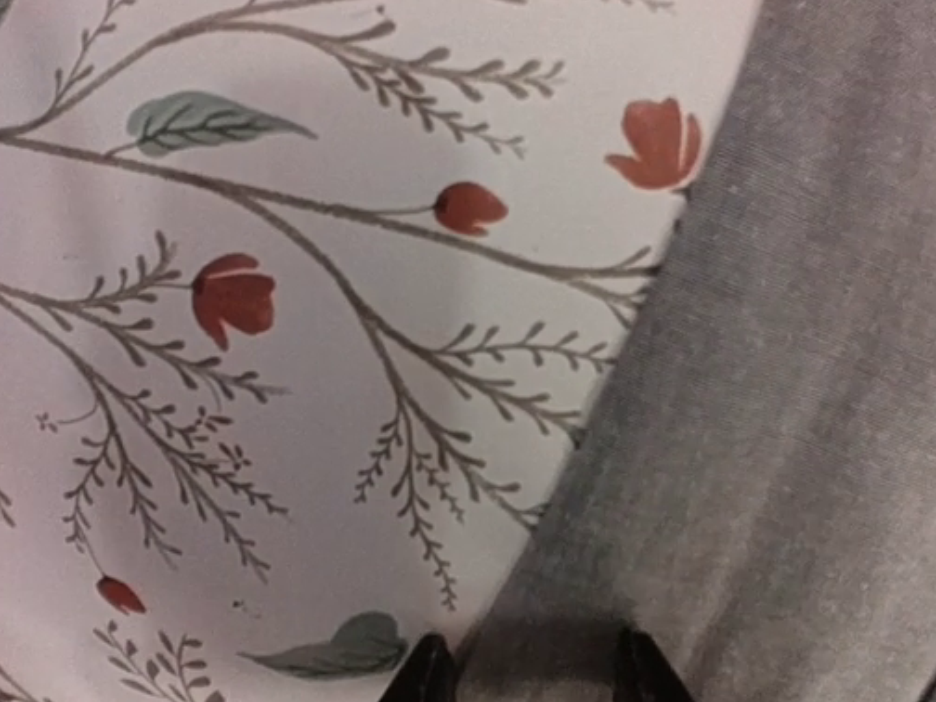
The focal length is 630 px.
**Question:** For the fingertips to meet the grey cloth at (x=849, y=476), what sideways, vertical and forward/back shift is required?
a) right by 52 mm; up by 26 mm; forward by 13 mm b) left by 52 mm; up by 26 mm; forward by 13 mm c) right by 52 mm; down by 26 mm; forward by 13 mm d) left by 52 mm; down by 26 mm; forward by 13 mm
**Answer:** a

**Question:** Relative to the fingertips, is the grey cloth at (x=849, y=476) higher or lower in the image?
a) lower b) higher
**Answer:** b

